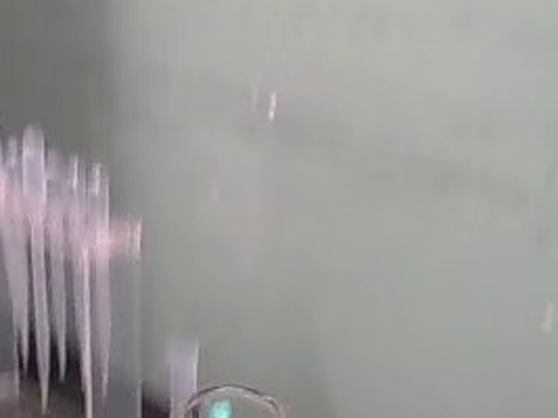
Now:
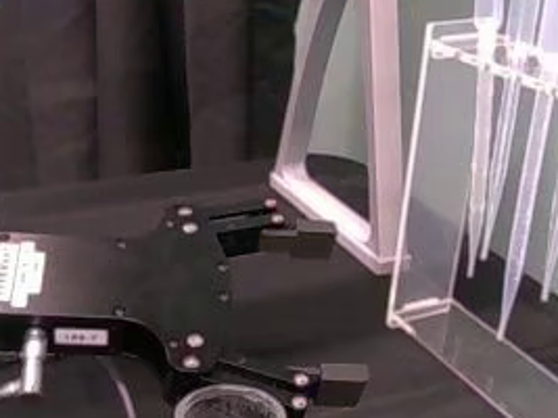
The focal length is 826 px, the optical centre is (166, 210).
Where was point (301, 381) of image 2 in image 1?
out of view
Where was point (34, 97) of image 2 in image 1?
out of view
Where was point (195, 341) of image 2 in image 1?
out of view
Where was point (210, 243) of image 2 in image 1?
out of view
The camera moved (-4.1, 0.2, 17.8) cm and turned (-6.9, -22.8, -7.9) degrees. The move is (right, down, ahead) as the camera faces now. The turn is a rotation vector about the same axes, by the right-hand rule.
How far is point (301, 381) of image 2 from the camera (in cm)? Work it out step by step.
Same point in image 1: out of view, so can't triangulate
Depth by eye ≈ 31.1 cm
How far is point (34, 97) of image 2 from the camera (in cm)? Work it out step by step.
Same point in image 1: out of view, so can't triangulate
Depth by eye ≈ 107.1 cm
